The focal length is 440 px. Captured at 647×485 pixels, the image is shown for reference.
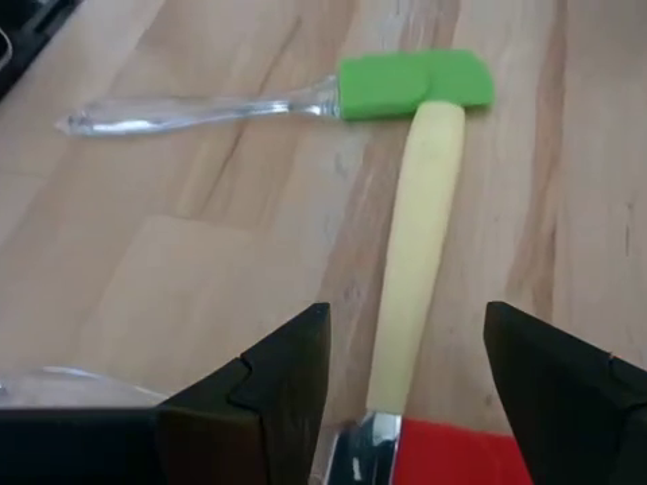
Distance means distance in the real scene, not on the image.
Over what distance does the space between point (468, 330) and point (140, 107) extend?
154 mm

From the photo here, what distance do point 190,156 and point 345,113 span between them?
61 millimetres

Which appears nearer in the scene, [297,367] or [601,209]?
[297,367]

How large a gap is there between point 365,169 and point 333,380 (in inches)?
2.93

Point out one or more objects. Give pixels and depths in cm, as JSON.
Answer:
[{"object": "cream-handled knife", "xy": [414, 236], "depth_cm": 13.6}]

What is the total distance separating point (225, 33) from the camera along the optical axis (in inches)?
7.88

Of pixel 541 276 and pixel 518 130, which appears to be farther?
pixel 518 130

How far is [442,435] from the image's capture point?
0.11 metres

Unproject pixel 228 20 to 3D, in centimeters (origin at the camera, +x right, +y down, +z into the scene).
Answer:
(-4.3, -10.3, 20.4)

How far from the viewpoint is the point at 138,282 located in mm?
145

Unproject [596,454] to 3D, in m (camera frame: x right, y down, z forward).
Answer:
(0.040, 0.031, 0.059)

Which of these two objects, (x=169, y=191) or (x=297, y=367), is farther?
(x=169, y=191)

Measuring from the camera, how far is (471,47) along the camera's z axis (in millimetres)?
178

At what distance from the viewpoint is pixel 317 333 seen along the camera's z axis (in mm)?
86

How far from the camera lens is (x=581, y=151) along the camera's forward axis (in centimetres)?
14.7

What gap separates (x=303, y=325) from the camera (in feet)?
0.29

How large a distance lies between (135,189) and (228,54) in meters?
0.07

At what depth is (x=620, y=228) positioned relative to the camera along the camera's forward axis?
5.17 inches
